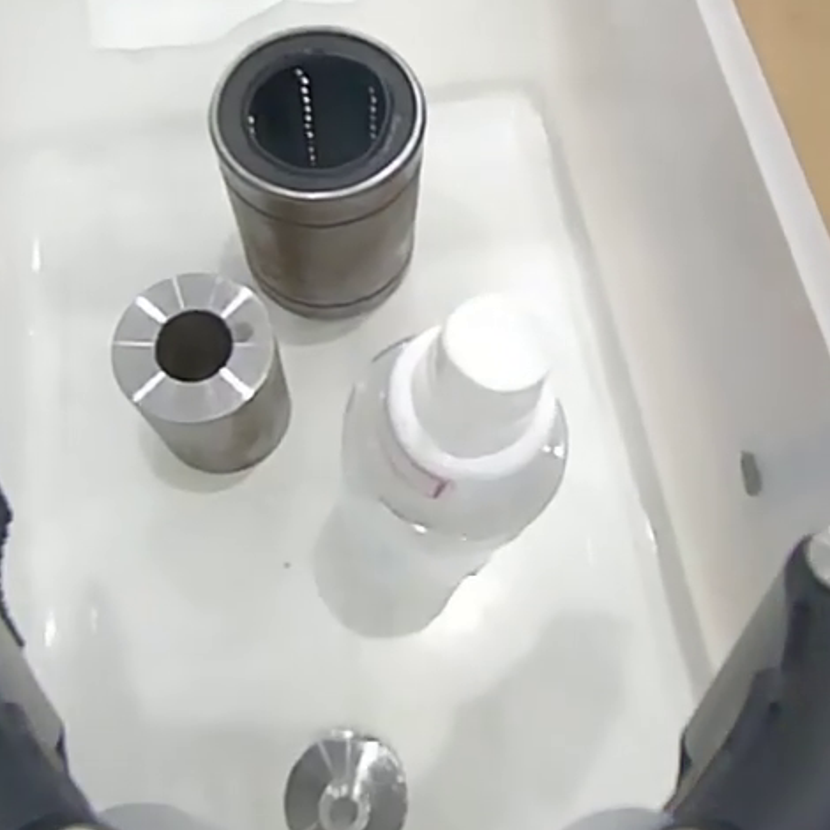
Before the grasp: does the metal cylinder @ 315,119 fit within a 3.4 cm grip aperture? Write 1 for yes and 0 for no.
Answer: 0
Nearer to camera: the metal cylinder @ 315,119, or the bottle @ 456,437?
Answer: the bottle
